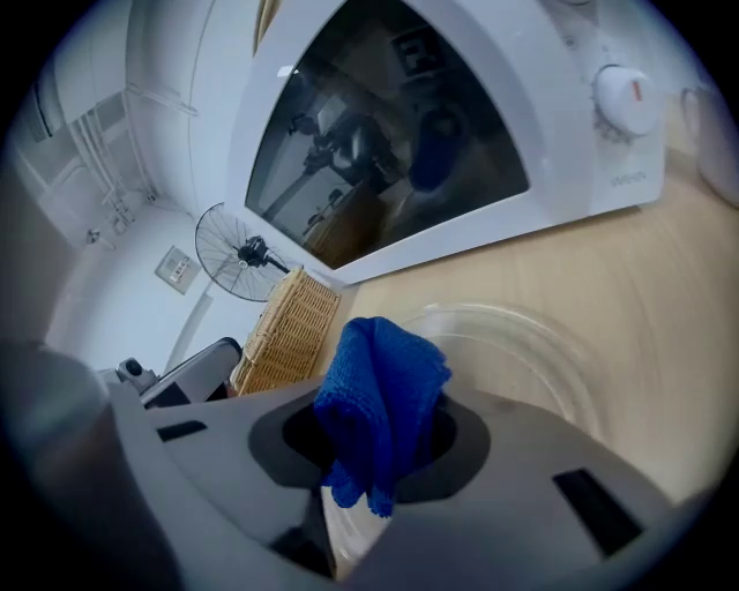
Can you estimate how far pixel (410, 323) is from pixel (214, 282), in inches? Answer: 117.3 in
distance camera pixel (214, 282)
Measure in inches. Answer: 80.5 in
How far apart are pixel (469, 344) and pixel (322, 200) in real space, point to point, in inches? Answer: 7.6 in
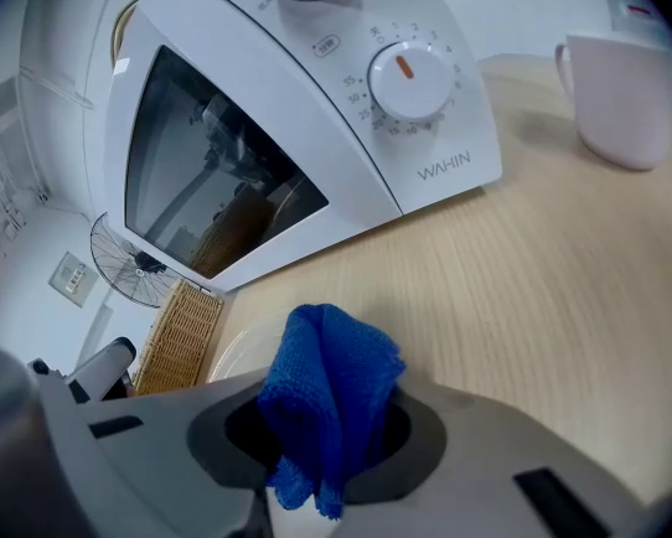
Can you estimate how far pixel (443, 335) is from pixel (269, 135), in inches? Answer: 6.5 in
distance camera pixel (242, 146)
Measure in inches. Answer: 4.4 in
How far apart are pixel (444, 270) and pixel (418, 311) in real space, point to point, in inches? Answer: 1.3 in
